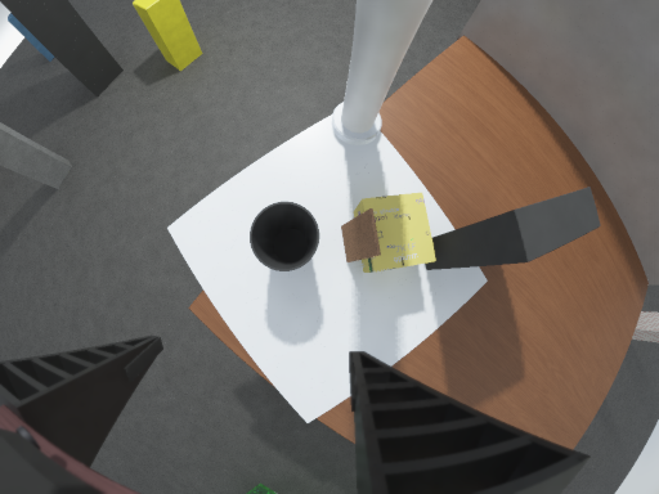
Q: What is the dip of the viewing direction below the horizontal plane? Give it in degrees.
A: 83
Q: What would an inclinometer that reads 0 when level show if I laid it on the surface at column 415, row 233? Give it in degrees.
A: 0
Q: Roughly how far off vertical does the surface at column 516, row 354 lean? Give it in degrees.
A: 90
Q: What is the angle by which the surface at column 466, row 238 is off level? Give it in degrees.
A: 90
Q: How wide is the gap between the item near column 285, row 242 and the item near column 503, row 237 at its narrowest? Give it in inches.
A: 6.8
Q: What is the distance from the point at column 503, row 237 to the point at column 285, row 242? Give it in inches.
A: 12.5
